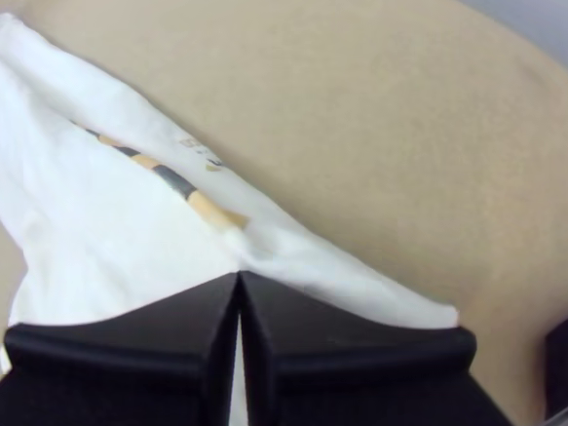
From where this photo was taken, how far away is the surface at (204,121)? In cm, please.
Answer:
21.4
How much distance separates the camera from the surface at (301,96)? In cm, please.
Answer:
21.0
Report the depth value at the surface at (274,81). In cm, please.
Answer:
21.5
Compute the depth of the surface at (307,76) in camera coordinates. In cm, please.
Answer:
21.3
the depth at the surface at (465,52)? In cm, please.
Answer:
20.5
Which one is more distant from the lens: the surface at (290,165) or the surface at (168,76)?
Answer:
surface at (168,76)
